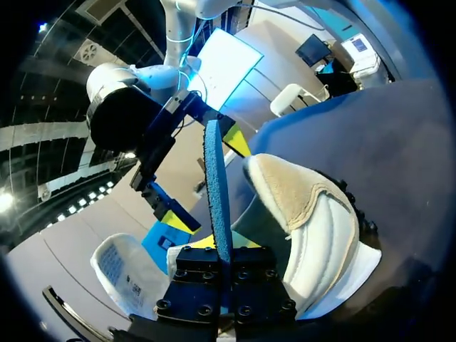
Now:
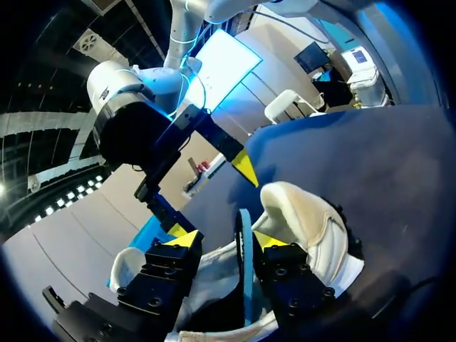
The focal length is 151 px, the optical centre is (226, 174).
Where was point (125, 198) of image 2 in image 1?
[136, 203]
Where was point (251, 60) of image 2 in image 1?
[252, 56]
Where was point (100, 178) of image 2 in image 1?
[111, 184]
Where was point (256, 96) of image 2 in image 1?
[261, 92]
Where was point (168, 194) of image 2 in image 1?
[179, 196]
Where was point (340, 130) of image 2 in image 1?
[344, 112]
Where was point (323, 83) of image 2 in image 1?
[326, 75]
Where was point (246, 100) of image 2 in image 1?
[251, 97]
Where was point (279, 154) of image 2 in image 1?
[284, 145]
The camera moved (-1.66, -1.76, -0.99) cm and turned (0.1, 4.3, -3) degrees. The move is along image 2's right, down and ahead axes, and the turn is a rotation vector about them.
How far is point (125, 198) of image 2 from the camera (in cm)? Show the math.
Match in image 1: (136, 203)
Lens distortion: too large to triangulate
Depth by eye ≈ 210.5 cm
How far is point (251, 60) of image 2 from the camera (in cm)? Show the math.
Match in image 1: (252, 56)
Lens distortion: too large to triangulate
Depth by eye ≈ 127.2 cm
